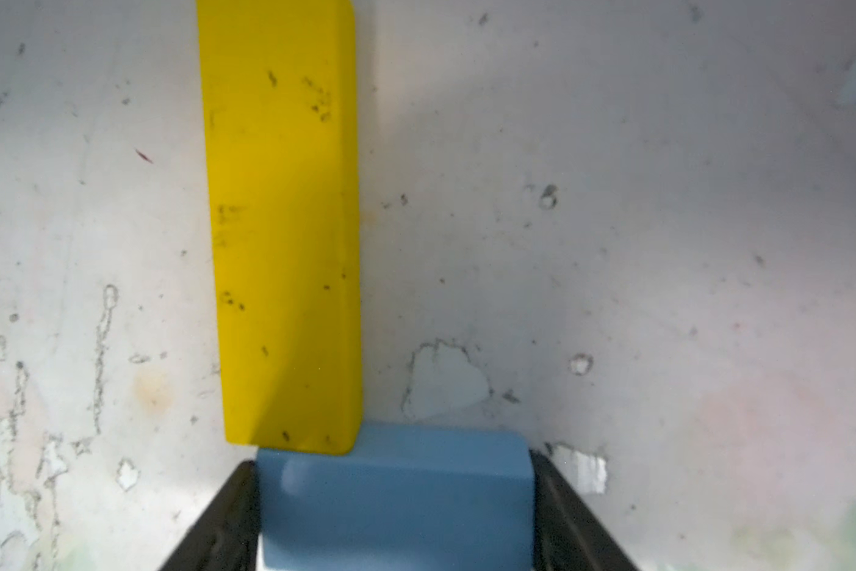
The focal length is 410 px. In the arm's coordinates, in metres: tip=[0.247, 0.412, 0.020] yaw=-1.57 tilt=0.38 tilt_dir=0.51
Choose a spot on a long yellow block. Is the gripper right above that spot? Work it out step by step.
Long yellow block: pixel (276, 31)
Spot straight below the gripper: (381, 470)
Gap right in the picture ≈ -0.019 m
Gap up in the picture ≈ 0.088 m
Picture right, in the arm's axes = (cos(yaw), sin(yaw)) = (cos(-1.57), sin(-1.57)) = (0.001, -1.000)
Picture up, in the arm's axes = (-sin(yaw), cos(yaw)) = (1.000, 0.001)
Move = gap right × picture right + gap up × picture up = -0.019 × (0.001, -1.000) + 0.088 × (1.000, 0.001) = (0.088, 0.019) m
Target = tip + move = (0.247, 0.412) + (0.088, 0.019) = (0.335, 0.431) m
Length of the move = √(0.088² + 0.019²) = 0.090 m
Lined up (within 0.02 m)? 0.090 ≥ 0.02, so no
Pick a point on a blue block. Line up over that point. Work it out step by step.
Blue block: pixel (414, 512)
Spot straight below the gripper: (381, 470)
Gap right in the picture ≈ 0.009 m
Gap up in the picture ≈ -0.001 m
Picture right, in the arm's axes = (cos(yaw), sin(yaw)) = (cos(-1.57), sin(-1.57)) = (0.001, -1.000)
Picture up, in the arm's axes = (-sin(yaw), cos(yaw)) = (1.000, 0.001)
Move = gap right × picture right + gap up × picture up = 0.009 × (0.001, -1.000) + (-0.001) × (1.000, 0.001) = (-0.001, -0.009) m
Target = tip + move = (0.247, 0.412) + (-0.001, -0.009) = (0.246, 0.403) m
Length of the move = √((-0.001)² + (-0.009)²) = 0.009 m
Lined up to begin with (within 0.02 m)? 0.009 < 0.02, so yes
